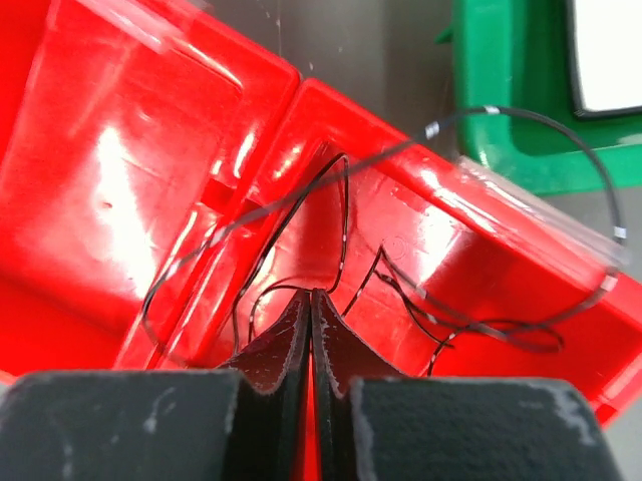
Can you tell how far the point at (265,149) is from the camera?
~0.091 m
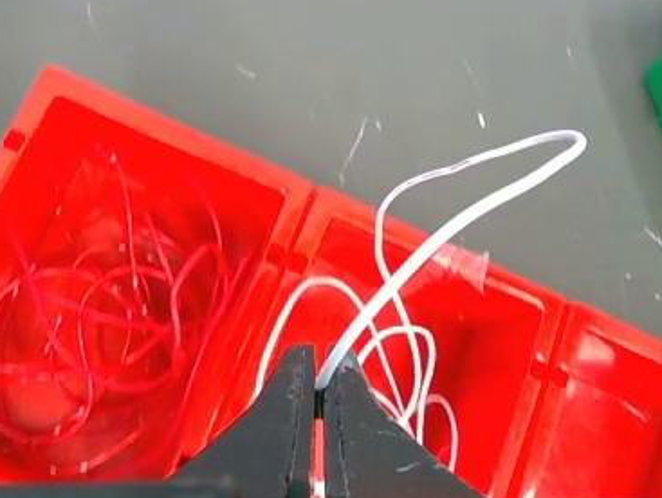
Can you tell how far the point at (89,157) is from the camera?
~0.335 m
